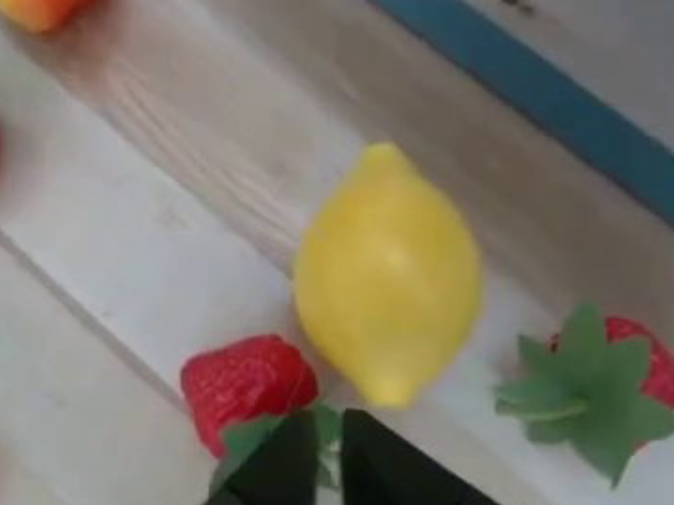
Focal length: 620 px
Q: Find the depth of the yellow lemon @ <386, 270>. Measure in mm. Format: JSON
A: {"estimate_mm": 129}
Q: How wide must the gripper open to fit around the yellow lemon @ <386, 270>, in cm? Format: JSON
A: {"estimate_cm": 4.4}
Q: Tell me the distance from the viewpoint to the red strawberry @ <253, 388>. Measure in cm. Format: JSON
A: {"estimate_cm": 14.6}
